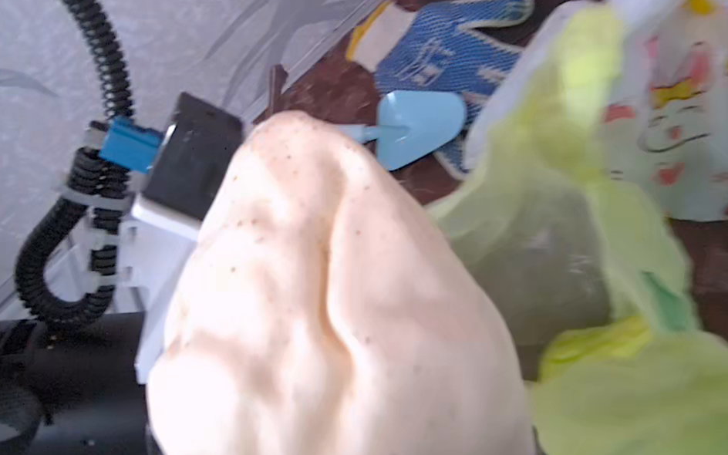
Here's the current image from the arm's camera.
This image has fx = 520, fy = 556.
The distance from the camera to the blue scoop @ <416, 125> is 0.46 metres.
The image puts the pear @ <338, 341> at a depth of 0.08 metres.
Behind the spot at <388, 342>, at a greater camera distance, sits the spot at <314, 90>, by 0.46 metres.
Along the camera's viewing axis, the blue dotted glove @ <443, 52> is 0.48 metres out.
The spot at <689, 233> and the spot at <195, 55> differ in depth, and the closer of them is the spot at <689, 233>.
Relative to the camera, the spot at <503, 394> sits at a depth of 0.08 metres.
